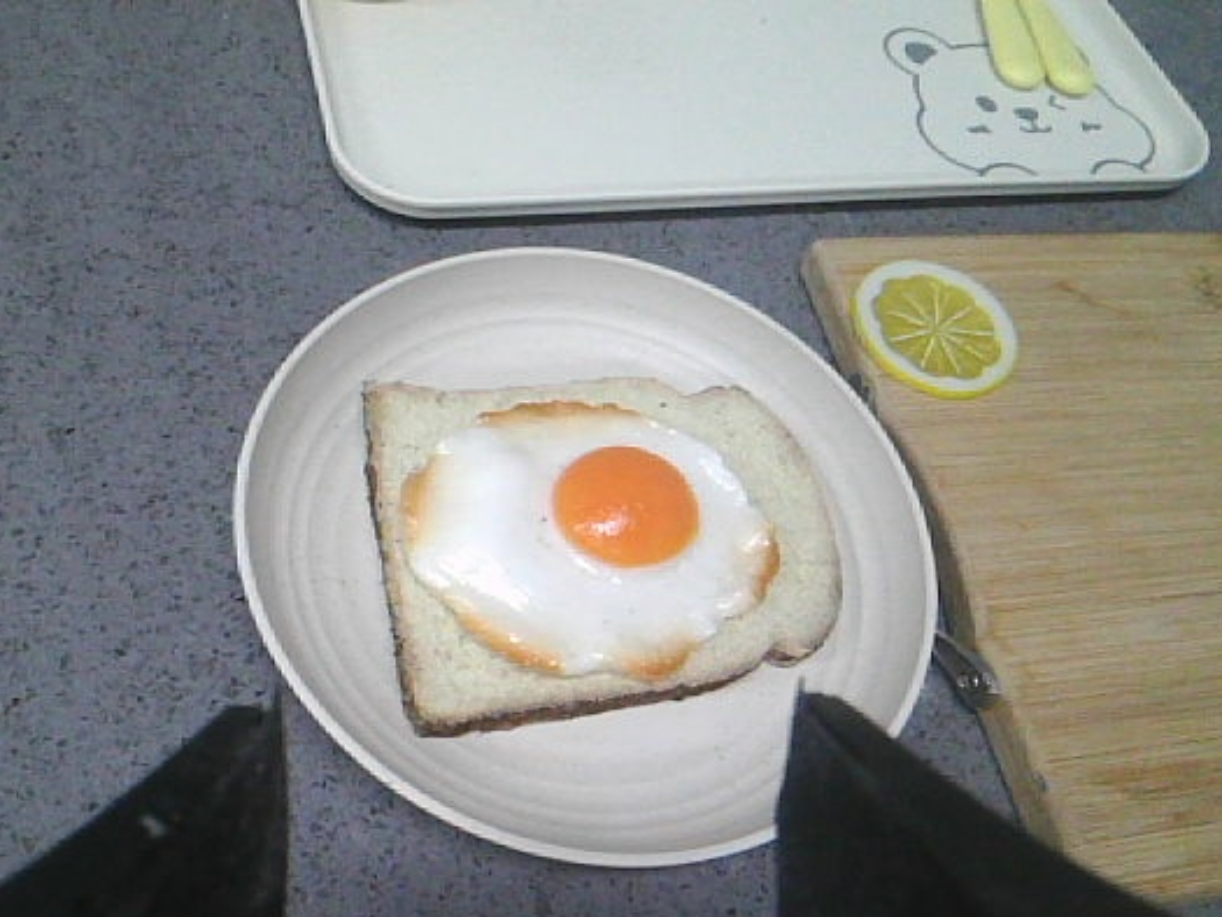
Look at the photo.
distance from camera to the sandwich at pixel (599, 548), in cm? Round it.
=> roughly 31 cm
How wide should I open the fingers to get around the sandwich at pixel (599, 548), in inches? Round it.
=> roughly 5 in
